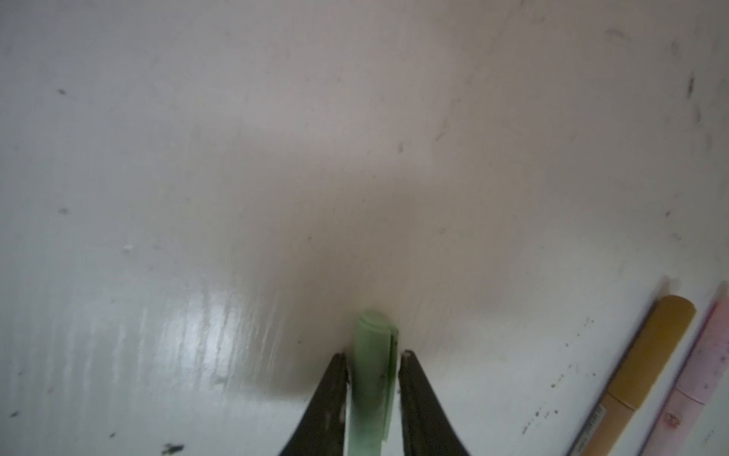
> Quick one: depth of the spot at pixel (141, 341)? Reply in plain English.
The spot at pixel (141, 341) has a depth from the camera of 79 millimetres.
> Along the viewing direction, how far away is the green cap at (371, 336)? Reply in plain English.
The range from the camera to the green cap at (371, 336) is 89 millimetres.
> Please tell me whether the spot at pixel (368, 415) or the spot at pixel (589, 437) is farther from the camera. Reply in plain English.
Between the spot at pixel (589, 437) and the spot at pixel (368, 415), the one that lies farther from the camera is the spot at pixel (589, 437).
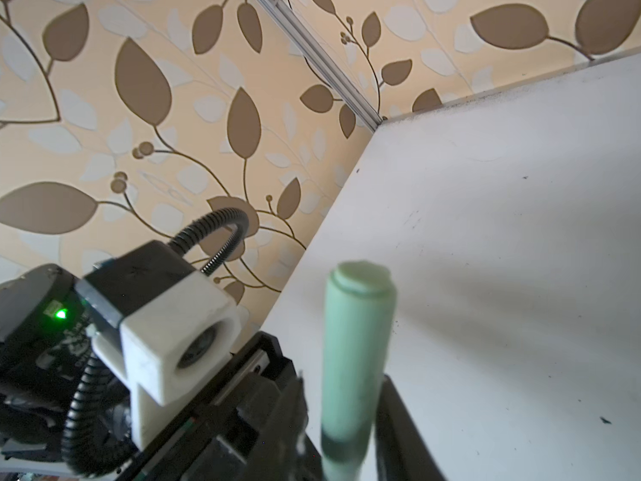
> Quick one: depth of the spot at pixel (262, 227)? Reply in plain English.
The spot at pixel (262, 227) has a depth from the camera of 790 millimetres.
> Along the viewing direction, how far away is the spot at pixel (274, 10)? Reply in plain English.
The range from the camera to the spot at pixel (274, 10) is 692 millimetres.
> Please tell me whether the spot at pixel (615, 375) or the spot at pixel (80, 175) is farther from the camera. Reply in plain English.
Between the spot at pixel (80, 175) and the spot at pixel (615, 375), the one that lies farther from the camera is the spot at pixel (80, 175).
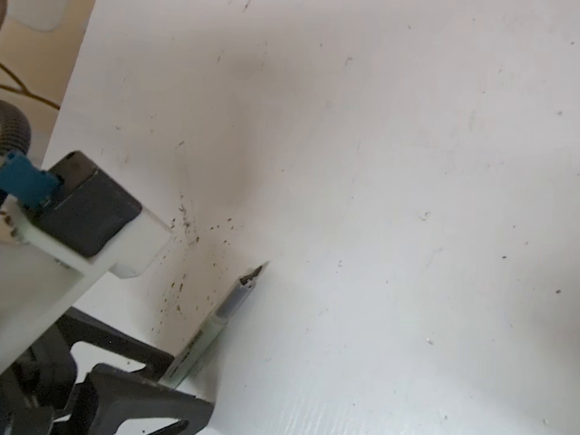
> Quick one: depth of the spot at pixel (559, 321)? Reply in plain English.
The spot at pixel (559, 321) has a depth from the camera of 127 millimetres.
> Along the viewing direction, how far away is the spot at pixel (526, 9)? Reply in plain English.
The range from the camera to the spot at pixel (526, 9) is 167 millimetres.
> Please tell me whether the spot at pixel (502, 192) or the spot at pixel (19, 201) is farther from the camera. Reply in plain English.
Between the spot at pixel (19, 201) and the spot at pixel (502, 192), the one that lies farther from the camera is the spot at pixel (19, 201).
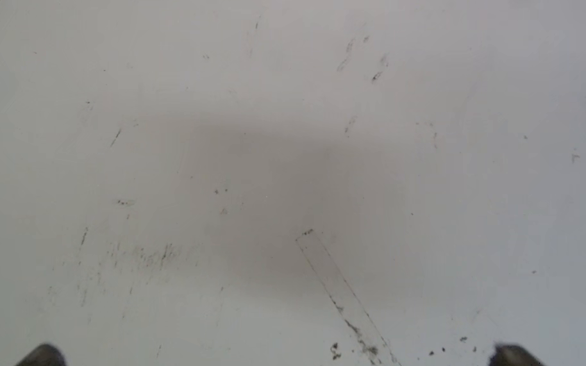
> Quick one: depth of the table at (531, 8)? Reply in plain English.
The table at (531, 8) has a depth from the camera of 294 millimetres.
> Along the viewing direction, how far away is the spot at pixel (4, 305)? Reply in plain English.
The range from the camera to the spot at pixel (4, 305) is 259 millimetres.
> Please tell me whether the spot at pixel (549, 224) or the spot at pixel (13, 48) is farther from the camera. Reply in plain English.
Between the spot at pixel (13, 48) and the spot at pixel (549, 224), the one that lies farther from the camera is the spot at pixel (13, 48).
